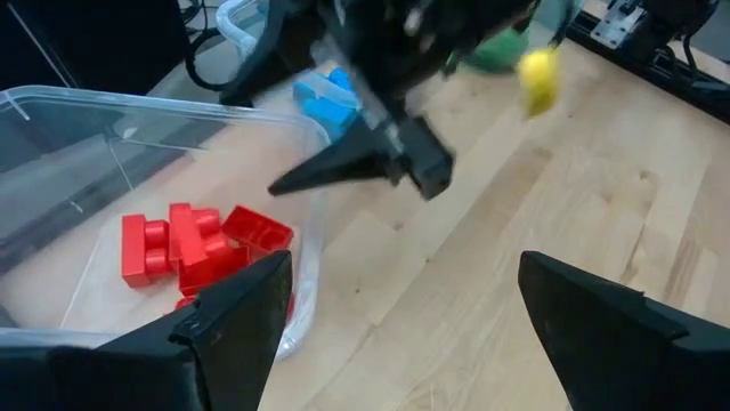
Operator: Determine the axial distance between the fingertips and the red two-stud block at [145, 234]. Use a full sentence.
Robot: Counting only the direction the gripper points, the red two-stud block at [145, 234] is ahead of the jaw tips by 0.237 m.
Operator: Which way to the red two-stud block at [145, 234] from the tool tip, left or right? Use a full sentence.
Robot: The red two-stud block at [145, 234] lies to the gripper's left.
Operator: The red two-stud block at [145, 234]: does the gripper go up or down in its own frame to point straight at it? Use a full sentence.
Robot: For pointing at the red two-stud block at [145, 234], the required vertical shift in gripper coordinates is down.
